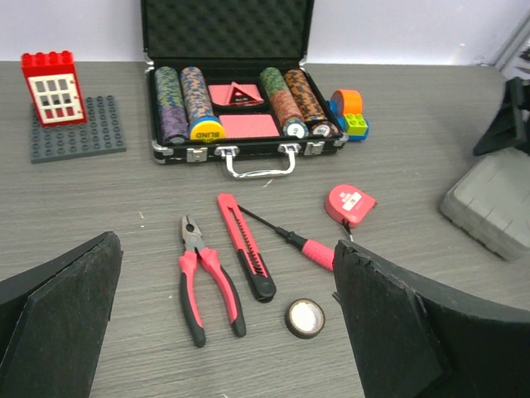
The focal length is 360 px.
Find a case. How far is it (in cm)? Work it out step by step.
Position in the image: (232, 37)
Edge pixels: (148, 92), (313, 81)
Size in pixels = sqrt((313 - 148)^2 + (92 - 81)^2) = 165 px
Actual size ≈ 29.6 cm
Depth = focal length * actual size / size in pixels = 360 * 29.6 / 165 = 64.6 cm
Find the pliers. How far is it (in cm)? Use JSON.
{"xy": [198, 252], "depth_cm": 42.3}
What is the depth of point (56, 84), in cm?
48.2
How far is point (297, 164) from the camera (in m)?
0.56
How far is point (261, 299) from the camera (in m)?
0.40
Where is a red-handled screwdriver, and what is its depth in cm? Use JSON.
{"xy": [312, 249], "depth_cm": 44.0}
